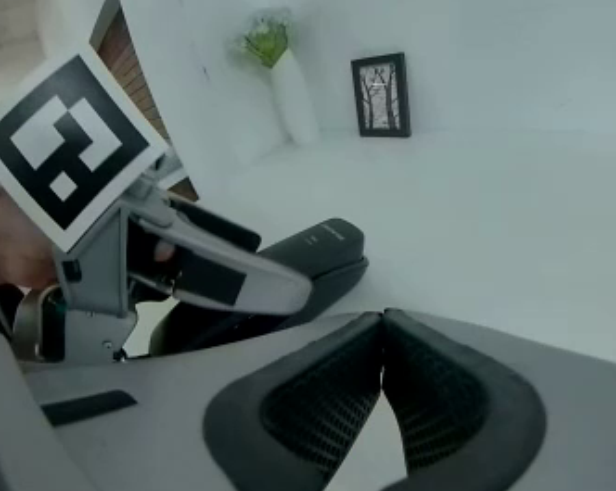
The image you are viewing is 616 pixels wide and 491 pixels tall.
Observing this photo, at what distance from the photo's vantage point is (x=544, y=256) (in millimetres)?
185

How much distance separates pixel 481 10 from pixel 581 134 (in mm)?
243

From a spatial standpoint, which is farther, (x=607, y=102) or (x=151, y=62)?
(x=151, y=62)

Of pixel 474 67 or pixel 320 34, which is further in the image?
pixel 320 34

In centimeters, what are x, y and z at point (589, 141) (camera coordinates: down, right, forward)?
(-12.4, 38.1, 23.9)

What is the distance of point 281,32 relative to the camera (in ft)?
1.397

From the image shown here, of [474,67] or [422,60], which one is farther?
[422,60]

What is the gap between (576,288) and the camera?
15.4cm

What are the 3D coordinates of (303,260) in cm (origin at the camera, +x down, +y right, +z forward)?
(1.1, -0.4, 21.6)

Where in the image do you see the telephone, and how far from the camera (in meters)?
[312, 251], 0.221 meters

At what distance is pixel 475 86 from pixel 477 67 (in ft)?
0.100

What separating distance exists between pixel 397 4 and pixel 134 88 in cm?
157.0

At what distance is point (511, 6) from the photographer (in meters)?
0.213

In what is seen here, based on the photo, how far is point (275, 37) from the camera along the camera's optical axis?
0.428 m

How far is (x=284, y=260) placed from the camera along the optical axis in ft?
0.706

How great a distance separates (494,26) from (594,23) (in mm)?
143

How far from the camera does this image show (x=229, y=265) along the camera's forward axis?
0.159 meters

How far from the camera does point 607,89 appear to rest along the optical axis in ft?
0.634
